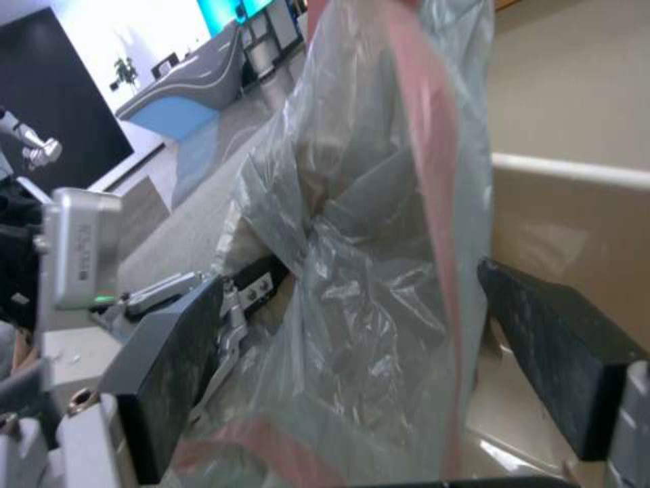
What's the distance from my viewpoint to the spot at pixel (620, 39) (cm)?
about 26.8 cm
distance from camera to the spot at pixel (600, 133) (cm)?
about 30.8 cm
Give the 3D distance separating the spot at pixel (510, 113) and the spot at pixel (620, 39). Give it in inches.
about 3.6 in
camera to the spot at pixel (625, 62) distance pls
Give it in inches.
about 10.7 in
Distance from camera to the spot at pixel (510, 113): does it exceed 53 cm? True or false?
false
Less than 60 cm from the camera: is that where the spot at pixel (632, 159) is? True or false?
true
